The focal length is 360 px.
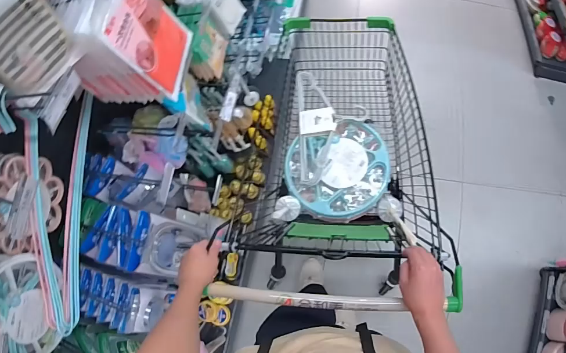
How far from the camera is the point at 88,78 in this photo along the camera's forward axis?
2.380ft

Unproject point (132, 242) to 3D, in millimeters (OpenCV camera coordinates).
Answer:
(-391, 176, 865)

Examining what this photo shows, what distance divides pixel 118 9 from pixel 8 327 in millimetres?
720

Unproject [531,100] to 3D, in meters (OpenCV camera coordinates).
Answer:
(1.415, -0.402, 1.619)

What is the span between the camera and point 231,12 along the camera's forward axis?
44.13 inches

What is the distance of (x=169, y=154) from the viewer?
1.070m

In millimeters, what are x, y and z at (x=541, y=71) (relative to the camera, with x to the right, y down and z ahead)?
(1523, -581, 1607)

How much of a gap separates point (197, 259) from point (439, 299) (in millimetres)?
458

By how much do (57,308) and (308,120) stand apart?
961 millimetres

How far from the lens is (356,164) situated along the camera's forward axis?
1146mm

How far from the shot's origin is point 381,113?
4.096 feet

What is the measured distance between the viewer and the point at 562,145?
1.512 meters

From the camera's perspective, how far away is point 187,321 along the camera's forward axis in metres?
0.496

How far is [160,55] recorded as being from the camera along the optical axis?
716 millimetres

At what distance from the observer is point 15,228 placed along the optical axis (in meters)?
0.412
